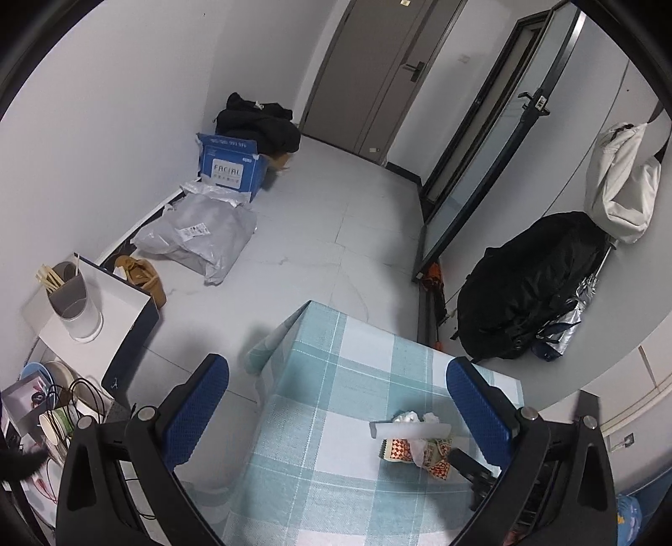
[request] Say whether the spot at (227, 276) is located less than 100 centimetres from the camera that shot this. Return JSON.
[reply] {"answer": true}
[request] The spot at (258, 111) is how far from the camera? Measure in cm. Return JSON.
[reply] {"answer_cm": 87.9}
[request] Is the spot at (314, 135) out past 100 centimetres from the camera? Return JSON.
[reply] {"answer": true}
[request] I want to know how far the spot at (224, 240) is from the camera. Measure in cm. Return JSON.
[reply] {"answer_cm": 78.5}
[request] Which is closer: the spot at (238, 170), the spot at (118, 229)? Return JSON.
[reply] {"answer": "spot at (118, 229)"}
